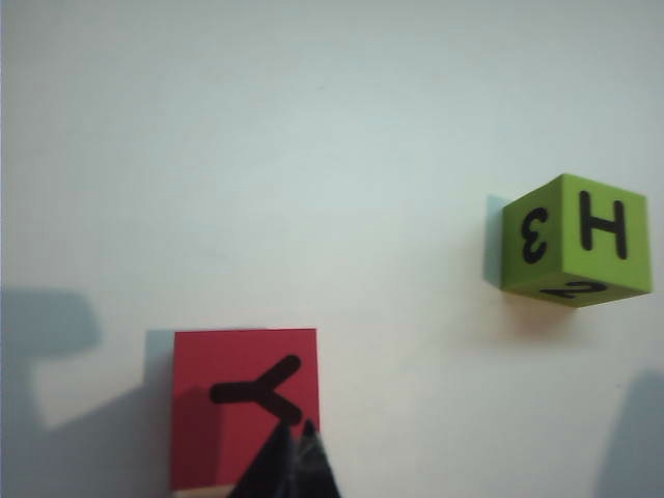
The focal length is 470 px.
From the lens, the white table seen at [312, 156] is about 253mm away.
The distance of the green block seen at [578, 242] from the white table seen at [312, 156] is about 138mm.
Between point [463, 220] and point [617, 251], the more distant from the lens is point [463, 220].
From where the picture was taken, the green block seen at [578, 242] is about 222mm away.
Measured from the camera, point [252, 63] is 258mm away.
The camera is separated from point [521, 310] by 261mm.
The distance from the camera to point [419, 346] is 239mm.
